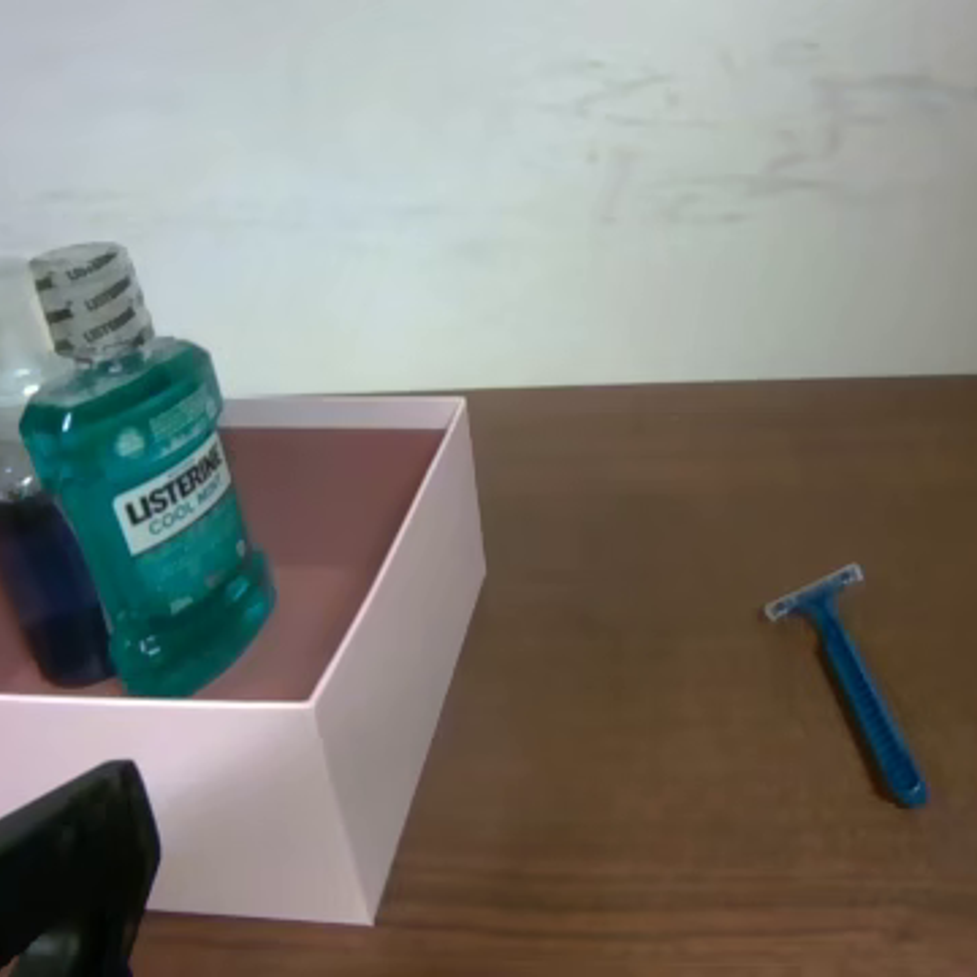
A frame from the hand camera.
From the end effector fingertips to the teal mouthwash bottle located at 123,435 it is ten inches.
